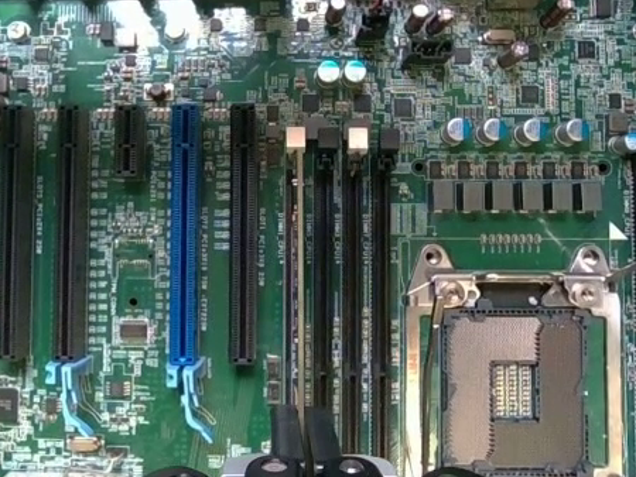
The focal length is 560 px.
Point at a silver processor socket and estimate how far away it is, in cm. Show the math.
Location: (510, 385)
Opposite edges: (520, 311), (520, 476)
Apparent span = 476 - 311 = 165 px
True span ≈ 5.8 cm
Distance = focal length * true span / apparent span = 560 * 5.8 / 165 = 19.7 cm
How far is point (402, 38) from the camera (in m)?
0.203
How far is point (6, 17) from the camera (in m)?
0.206
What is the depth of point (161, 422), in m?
0.198
